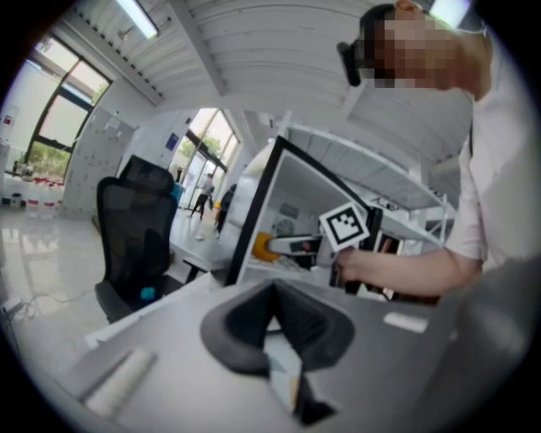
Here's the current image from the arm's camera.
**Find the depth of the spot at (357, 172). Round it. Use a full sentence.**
From where the picture was taken, the spot at (357, 172) is about 113 cm away.

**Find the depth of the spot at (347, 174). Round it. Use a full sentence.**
From where the picture was taken, the spot at (347, 174) is about 127 cm away.

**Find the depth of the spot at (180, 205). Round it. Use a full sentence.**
From where the picture was taken, the spot at (180, 205) is about 361 cm away.

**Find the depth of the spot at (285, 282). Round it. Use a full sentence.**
From where the picture was taken, the spot at (285, 282) is about 10 cm away.

